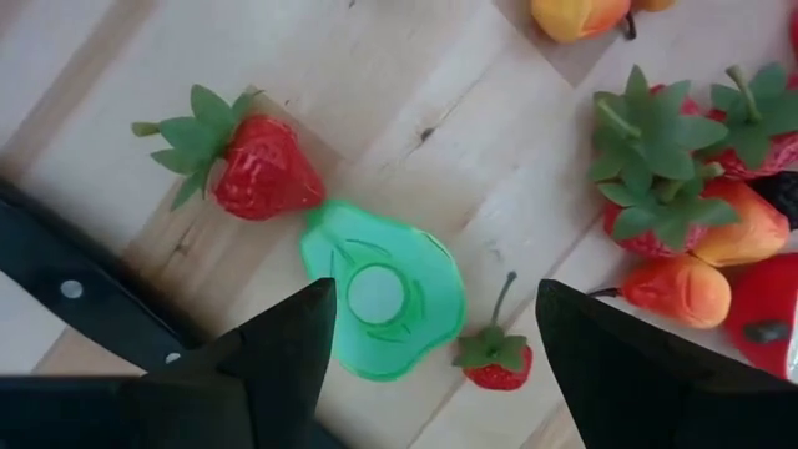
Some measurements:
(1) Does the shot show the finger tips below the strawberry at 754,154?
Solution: Yes.
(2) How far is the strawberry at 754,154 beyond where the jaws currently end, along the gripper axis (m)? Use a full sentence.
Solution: Moving straight along its axis, the tool tip reaches the level of the strawberry at 754,154 after 0.046 meters.
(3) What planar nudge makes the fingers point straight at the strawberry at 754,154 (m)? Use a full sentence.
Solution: To face the strawberry at 754,154 head-on, the hand should translate 0.114 meters to the right and 0.030 meters up.
